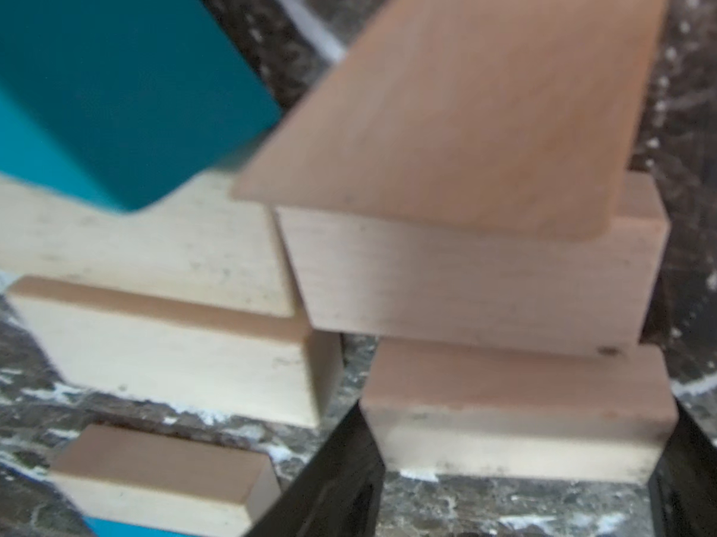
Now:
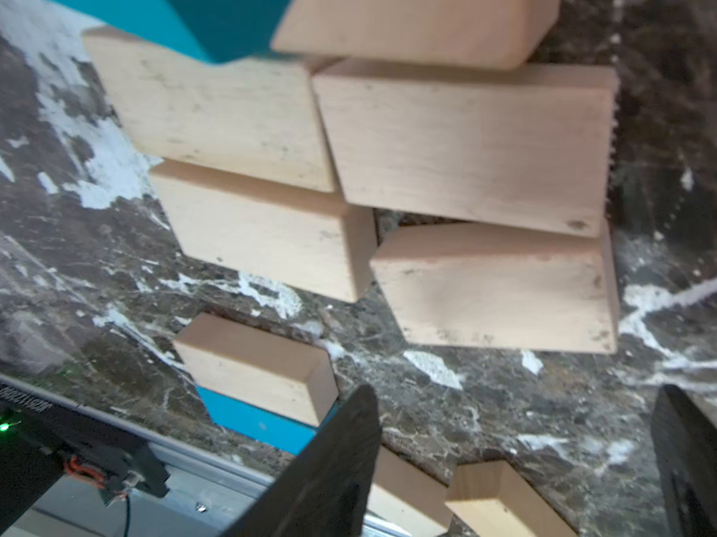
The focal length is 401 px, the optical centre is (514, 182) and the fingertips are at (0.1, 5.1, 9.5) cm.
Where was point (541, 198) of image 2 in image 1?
[568, 326]
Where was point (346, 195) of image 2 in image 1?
[312, 320]
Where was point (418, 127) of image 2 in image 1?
[420, 253]
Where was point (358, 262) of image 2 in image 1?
[322, 382]
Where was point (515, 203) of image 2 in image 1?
[535, 331]
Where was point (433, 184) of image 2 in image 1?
[433, 311]
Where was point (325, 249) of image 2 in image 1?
[279, 376]
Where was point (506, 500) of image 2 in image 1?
out of view
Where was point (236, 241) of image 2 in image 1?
[147, 368]
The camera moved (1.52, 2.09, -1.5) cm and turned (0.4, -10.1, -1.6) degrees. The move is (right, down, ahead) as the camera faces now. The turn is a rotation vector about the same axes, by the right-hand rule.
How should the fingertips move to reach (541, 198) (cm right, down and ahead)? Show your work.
In image 1: (568, 326)
Lens distortion: small
Corrected for the turn = (568, 326) rotated by (-0.4, 10.1, 1.6) degrees = (638, 338)
Disparity in y = 338 − 198 = 140 px
Pixels from centre = 338 − 182 = 156 px
Depth = (focal length × move down − pixels from centre × move ahead) ÷ disparity = (401 × 2.09 − 156 × (-1.5)) ÷ 140 = (838.09 − (-234)) ÷ 140 = 1072.09 ÷ 140 = 7.7 cm
Right of the camera = (x − centre x) × depth ÷ focal length = (541 − 514) × 7.7 ÷ 401 = 0.5 cm
Down from the camera = (y − centre y) × depth ÷ focal length = (198 − 182) × 7.7 ÷ 401 = 0.3 cm
Offset = (right, down, depth) − fingertips = (0.5, 0.3, 7.7) − (0.1, 5.1, 9.5) = (0.4, -4.8, -1.8) cm
Would the fingertips close on that exact spot? no
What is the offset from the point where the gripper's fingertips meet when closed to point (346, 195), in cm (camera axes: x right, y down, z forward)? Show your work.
In image 1: (312, 320)
Lens distortion: small
Corrected for the turn = (312, 320) rotated by (-0.4, 10.1, 1.6) degrees = (390, 309)
Disparity in y = 309 − 195 = 114 px
Pixels from centre = 309 − 182 = 127 px
Depth = (focal length × move down − pixels from centre × move ahead) ÷ disparity = (401 × 2.09 − 127 × (-1.5)) ÷ 114 = (838.09 − (-190.5)) ÷ 114 = 1028.59 ÷ 114 = 9.0 cm
Right of the camera = (x − centre x) × depth ÷ focal length = (346 − 514) × 9.0 ÷ 401 = -3.8 cm
Down from the camera = (y − centre y) × depth ÷ focal length = (195 − 182) × 9.0 ÷ 401 = 0.3 cm
Offset = (right, down, depth) − fingertips = (-3.8, 0.3, 9.0) − (0.1, 5.1, 9.5) = (-3.9, -4.8, -0.5) cm
Would the fingertips close on that exact spot? no
